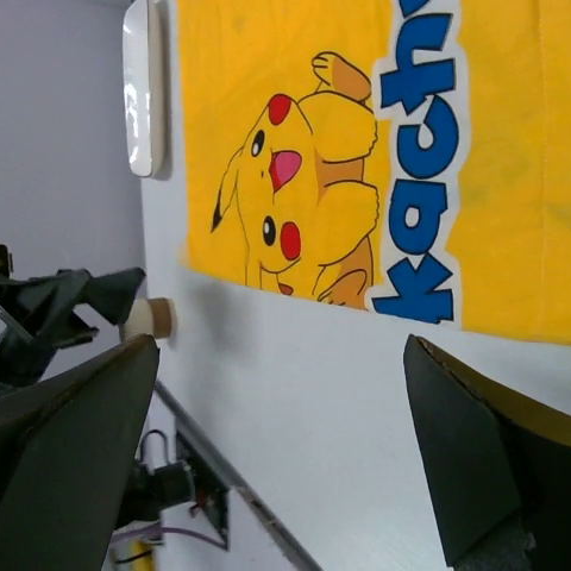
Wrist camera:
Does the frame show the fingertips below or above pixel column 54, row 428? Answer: Above
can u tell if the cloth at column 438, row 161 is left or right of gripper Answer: Right
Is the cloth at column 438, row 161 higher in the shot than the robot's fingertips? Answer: Yes
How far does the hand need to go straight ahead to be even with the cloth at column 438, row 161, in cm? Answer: About 15.3 cm
